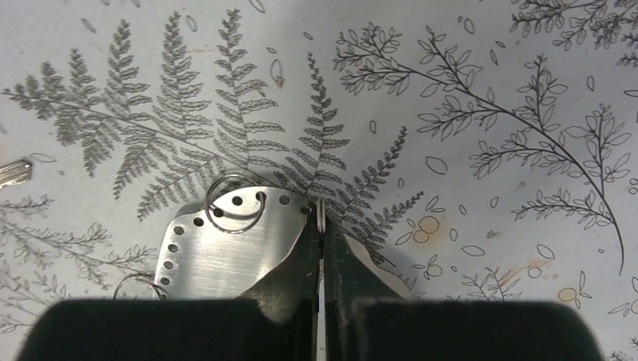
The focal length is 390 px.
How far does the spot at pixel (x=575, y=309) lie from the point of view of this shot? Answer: Around 17.9 cm.
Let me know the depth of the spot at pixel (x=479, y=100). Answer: It's roughly 13.8 cm from the lens.
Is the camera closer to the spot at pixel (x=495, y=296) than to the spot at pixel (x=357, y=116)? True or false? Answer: False.
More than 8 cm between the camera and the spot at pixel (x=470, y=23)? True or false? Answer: True.
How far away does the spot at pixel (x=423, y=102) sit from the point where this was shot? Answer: Its depth is about 13.9 cm.
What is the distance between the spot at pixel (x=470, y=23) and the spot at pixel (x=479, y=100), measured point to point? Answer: 2.7 cm or so.
